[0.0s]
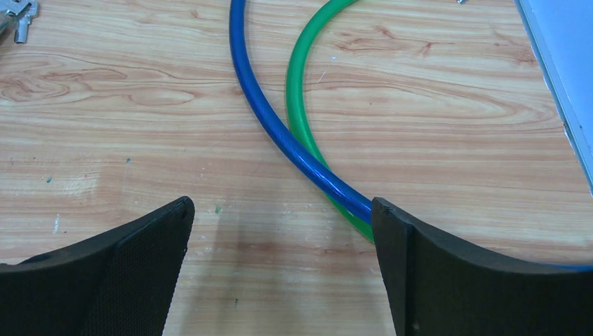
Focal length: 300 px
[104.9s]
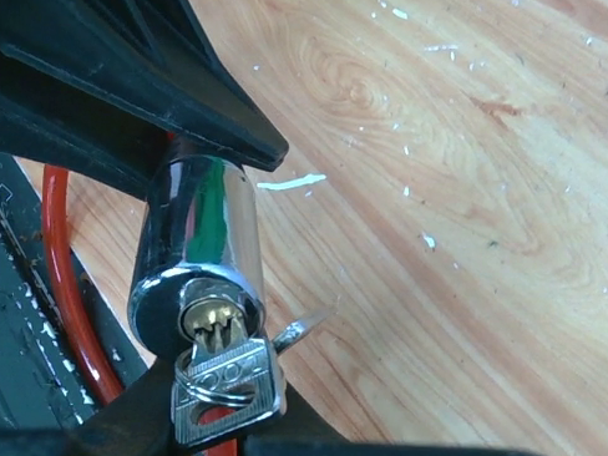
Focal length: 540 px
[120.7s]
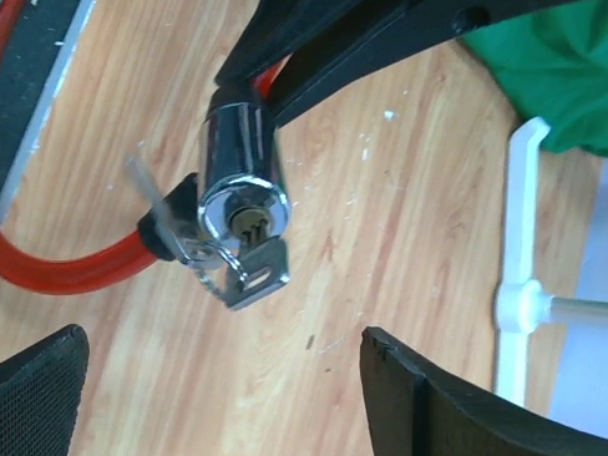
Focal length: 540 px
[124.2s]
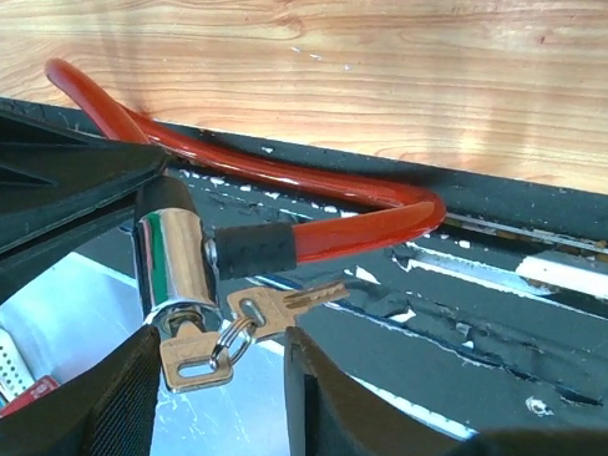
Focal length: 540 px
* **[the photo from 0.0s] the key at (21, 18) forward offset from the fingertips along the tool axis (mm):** 146
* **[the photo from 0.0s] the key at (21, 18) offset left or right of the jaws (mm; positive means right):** -198
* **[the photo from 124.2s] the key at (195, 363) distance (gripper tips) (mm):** 12
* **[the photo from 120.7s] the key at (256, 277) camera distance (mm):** 130
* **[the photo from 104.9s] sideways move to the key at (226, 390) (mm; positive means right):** 3
